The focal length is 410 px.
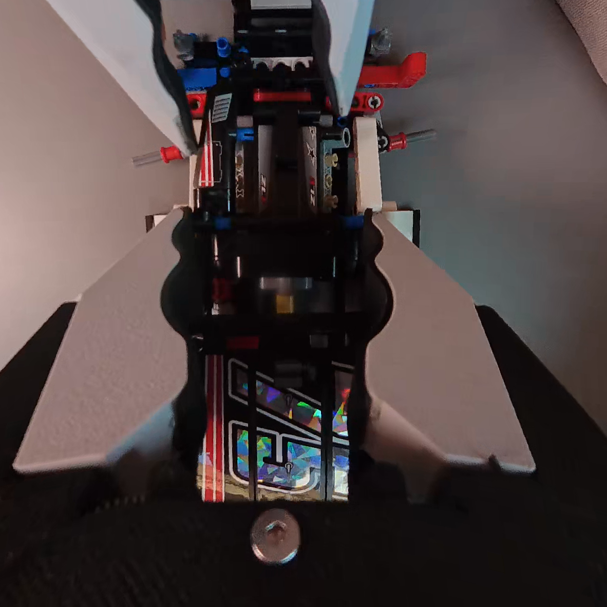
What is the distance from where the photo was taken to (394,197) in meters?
0.197

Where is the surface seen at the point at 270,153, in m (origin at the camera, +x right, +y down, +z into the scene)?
(-0.012, -0.055, 0.144)

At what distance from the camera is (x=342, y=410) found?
0.142 metres

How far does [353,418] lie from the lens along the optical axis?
84mm

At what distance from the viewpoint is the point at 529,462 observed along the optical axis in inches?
2.67

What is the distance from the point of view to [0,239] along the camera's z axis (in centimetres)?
18.7

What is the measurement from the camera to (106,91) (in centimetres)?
17.5

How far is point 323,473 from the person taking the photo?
0.478 feet

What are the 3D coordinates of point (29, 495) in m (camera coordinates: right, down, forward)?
(-0.038, 0.026, 0.059)

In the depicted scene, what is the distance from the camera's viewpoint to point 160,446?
71 mm

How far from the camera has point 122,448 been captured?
0.213 ft

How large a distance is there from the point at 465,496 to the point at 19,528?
2.38 inches

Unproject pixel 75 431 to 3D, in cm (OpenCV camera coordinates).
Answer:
(-3.6, 2.0, 6.7)

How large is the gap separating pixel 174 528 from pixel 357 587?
0.073 feet

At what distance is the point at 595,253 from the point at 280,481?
18.5 centimetres
